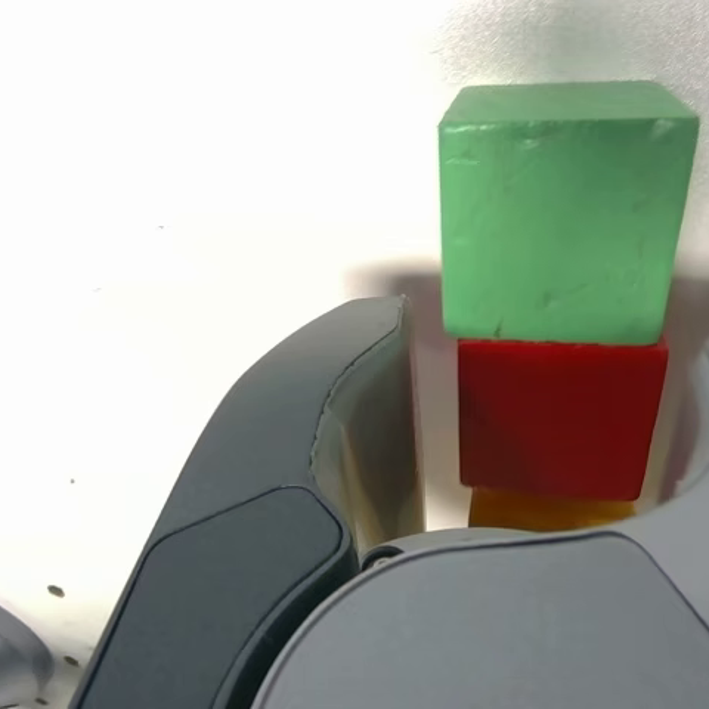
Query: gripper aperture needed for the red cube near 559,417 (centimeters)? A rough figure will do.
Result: around 4 cm
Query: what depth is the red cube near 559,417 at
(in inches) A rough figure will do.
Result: around 5 in
